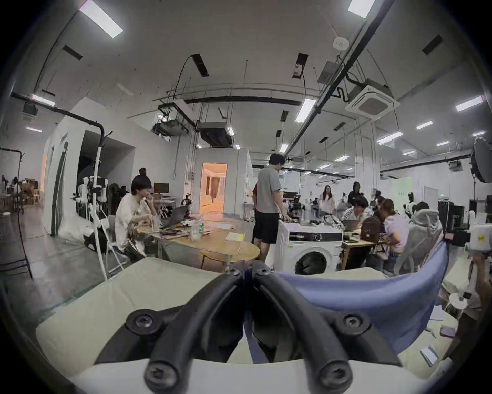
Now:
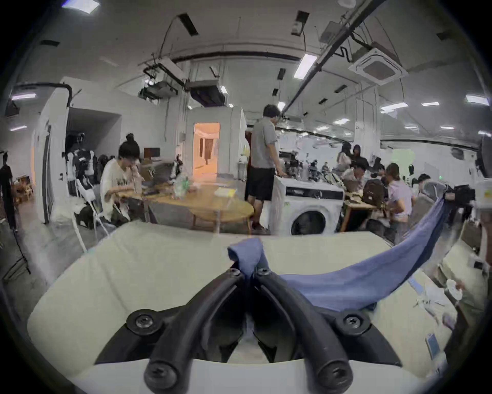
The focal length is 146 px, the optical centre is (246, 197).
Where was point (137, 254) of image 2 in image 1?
[158, 287]
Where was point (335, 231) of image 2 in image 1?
[336, 269]
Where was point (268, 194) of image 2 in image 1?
[273, 237]
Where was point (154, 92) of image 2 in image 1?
[166, 130]
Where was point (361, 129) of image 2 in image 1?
[361, 164]
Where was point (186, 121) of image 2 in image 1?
[195, 160]
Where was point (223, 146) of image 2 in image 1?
[229, 186]
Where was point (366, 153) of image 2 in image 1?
[367, 187]
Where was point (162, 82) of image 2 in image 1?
[175, 120]
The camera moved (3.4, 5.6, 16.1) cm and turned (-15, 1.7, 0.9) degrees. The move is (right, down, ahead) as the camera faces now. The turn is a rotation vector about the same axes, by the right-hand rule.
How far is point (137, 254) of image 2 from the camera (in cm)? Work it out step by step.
Match in image 1: (158, 287)
Lens distortion: too large to triangulate
Depth by eye: about 55.8 cm
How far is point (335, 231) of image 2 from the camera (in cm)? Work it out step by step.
Match in image 1: (336, 269)
Lens distortion: too large to triangulate
Depth by eye: about 127.7 cm
